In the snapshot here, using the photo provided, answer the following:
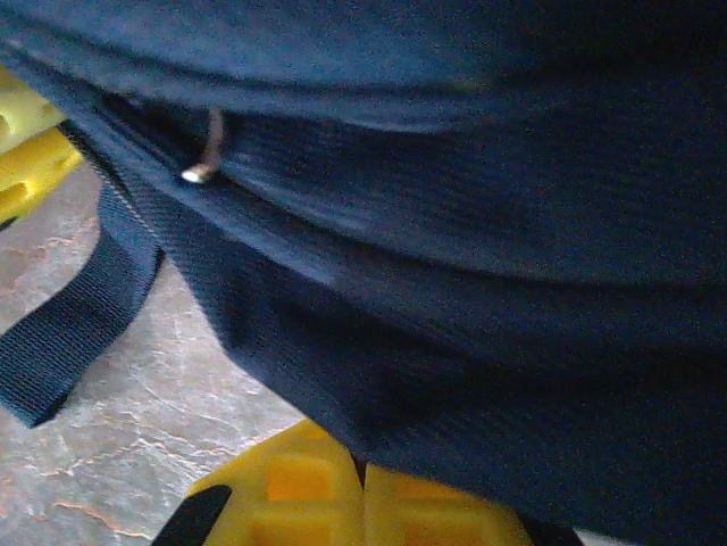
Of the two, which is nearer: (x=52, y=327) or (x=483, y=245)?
(x=483, y=245)

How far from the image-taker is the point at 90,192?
0.492 feet

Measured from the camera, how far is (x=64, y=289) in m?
0.142

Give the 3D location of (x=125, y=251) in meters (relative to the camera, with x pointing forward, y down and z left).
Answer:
(0.137, -0.005, 0.075)

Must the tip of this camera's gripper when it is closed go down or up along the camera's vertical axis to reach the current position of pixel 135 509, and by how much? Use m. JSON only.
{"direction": "down", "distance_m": 0.052}

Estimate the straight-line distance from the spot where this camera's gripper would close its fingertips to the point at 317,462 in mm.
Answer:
24

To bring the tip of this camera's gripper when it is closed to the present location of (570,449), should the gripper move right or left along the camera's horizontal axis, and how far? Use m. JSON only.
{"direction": "right", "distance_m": 0.030}

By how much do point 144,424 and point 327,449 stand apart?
0.108 m

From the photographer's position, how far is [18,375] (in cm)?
13.8

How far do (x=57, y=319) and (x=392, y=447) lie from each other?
12.4cm

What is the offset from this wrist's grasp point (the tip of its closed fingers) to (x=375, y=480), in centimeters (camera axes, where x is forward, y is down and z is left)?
(-2.8, -0.4, -0.1)

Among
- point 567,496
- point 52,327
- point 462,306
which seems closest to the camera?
point 567,496

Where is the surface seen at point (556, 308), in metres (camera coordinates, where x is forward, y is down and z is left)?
(0.079, 0.007, -0.034)

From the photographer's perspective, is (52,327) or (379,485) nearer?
(379,485)

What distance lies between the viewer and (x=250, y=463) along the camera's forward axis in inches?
2.74

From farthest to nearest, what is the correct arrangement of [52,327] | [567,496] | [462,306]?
[52,327] > [462,306] > [567,496]

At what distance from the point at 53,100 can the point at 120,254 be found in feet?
0.201

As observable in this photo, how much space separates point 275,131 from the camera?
0.088 metres

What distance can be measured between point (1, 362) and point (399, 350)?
13.1 cm

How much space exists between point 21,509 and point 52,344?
0.113 m

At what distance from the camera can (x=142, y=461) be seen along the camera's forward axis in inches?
6.13

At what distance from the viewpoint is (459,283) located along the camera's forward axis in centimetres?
8.3

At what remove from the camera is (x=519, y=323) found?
81mm

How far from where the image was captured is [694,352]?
0.236 feet

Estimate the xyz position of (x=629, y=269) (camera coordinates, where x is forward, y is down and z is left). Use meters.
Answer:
(0.076, 0.000, -0.045)

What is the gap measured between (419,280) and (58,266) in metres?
0.147

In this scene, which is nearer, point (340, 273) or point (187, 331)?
point (340, 273)
